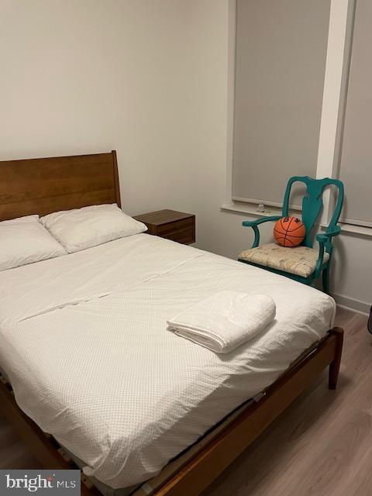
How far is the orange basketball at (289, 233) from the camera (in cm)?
286.5
